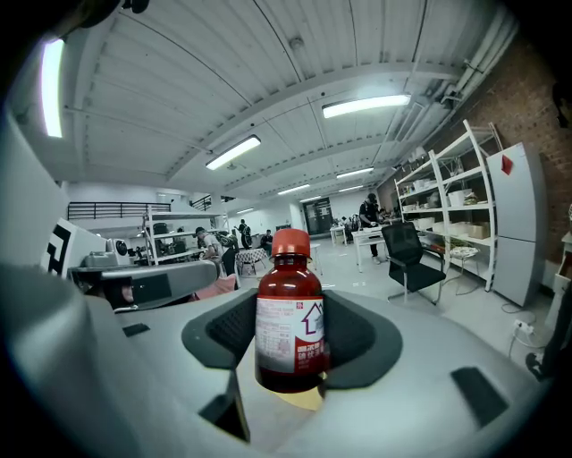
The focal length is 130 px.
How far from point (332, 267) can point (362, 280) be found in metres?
1.021

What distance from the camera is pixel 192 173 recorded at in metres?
2.866

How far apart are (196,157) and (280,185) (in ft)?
10.849

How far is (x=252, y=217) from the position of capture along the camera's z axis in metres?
5.673

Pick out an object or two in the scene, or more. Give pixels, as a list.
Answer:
- small brown bottle [290,327]

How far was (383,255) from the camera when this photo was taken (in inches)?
118.96

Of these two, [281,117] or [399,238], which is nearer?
[399,238]

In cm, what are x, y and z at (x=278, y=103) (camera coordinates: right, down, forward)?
(-13.3, -151.5, 135.8)

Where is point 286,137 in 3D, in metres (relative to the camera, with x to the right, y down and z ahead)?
(-0.051, -1.723, 2.419)

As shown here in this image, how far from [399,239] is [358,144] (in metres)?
2.499

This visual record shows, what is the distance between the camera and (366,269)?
2.546m

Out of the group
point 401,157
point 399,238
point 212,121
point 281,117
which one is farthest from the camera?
point 401,157

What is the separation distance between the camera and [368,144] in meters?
2.624

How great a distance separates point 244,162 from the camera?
10.115ft

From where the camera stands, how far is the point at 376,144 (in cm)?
256.0

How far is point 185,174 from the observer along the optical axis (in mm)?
2785

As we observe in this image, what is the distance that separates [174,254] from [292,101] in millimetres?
3373

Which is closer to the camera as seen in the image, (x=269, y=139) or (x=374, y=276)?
(x=374, y=276)
